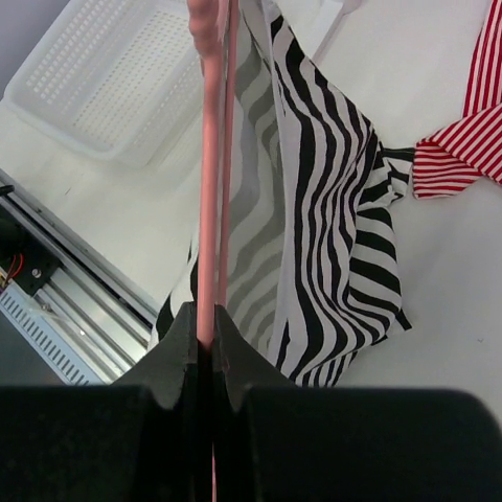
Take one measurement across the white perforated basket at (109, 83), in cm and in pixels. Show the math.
True size ≈ 26.5 cm
Opposite edges: (54, 23), (191, 122)
Size in pixels = √((191 - 54)² + (122 - 23)²) = 169 px
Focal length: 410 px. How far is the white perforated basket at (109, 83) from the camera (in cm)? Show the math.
Distance = focal length · true size / size in pixels = 410 · 26.5 / 169 = 64.3 cm
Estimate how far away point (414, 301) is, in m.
0.455
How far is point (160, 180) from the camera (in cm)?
60.8
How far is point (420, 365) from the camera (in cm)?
43.6
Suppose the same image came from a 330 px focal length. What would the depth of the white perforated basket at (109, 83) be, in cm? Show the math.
Distance = focal length · true size / size in pixels = 330 · 26.5 / 169 = 51.7 cm
